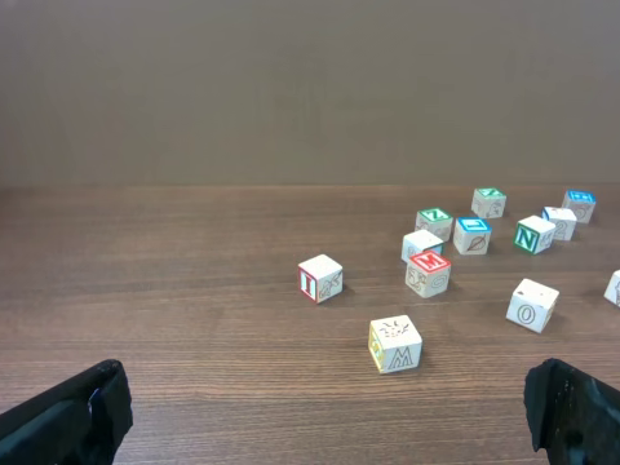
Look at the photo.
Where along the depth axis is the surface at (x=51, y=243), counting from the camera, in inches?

Depth: 19.6 in.

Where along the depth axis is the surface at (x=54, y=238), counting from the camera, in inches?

Depth: 20.0 in.

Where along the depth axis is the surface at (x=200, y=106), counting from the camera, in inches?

Depth: 22.6 in.

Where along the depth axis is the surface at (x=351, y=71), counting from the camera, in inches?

Depth: 21.5 in.

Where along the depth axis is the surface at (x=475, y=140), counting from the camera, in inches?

Depth: 23.2 in.

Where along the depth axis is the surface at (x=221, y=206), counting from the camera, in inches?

Depth: 22.4 in.

